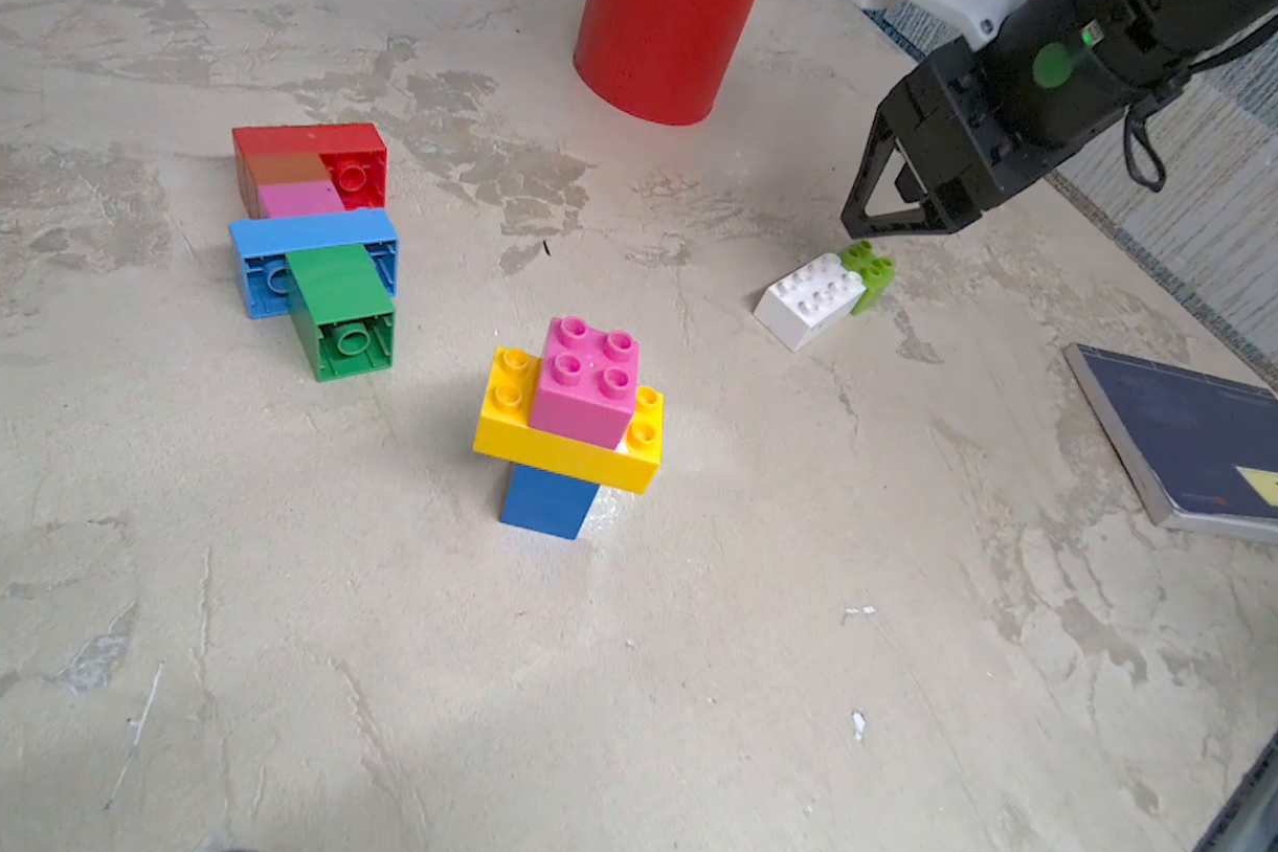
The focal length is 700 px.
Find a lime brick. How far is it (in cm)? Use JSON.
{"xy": [867, 270], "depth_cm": 41.0}
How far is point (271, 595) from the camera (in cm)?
23.5
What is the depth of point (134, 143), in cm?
32.9
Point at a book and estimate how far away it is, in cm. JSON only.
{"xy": [1226, 451], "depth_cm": 43.6}
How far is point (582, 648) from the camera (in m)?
0.256
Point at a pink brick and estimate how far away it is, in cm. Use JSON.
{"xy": [582, 380], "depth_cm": 22.4}
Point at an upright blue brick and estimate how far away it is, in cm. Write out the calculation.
Location: (547, 506)
Edge pixels: (506, 492), (588, 513)
Apparent size = sqrt((588 - 506)**2 + (513 - 492)**2) = 85 px
Physical size ~ 3.1 cm
Depth = focal length * physical size / apparent size = 700 * 3.1 / 85 = 25.5 cm
